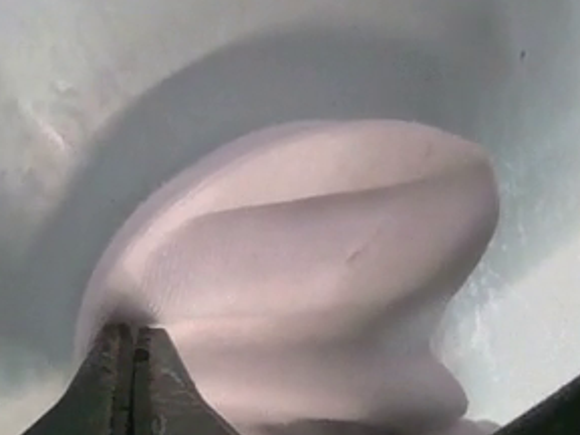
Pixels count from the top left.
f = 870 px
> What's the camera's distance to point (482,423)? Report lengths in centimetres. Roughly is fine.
22 centimetres
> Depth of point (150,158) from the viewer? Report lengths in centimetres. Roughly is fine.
14 centimetres
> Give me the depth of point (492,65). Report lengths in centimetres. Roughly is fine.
18 centimetres
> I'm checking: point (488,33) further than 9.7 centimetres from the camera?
Yes
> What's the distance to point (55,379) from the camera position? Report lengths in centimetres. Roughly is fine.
15 centimetres
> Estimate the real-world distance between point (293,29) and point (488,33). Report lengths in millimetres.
46 millimetres
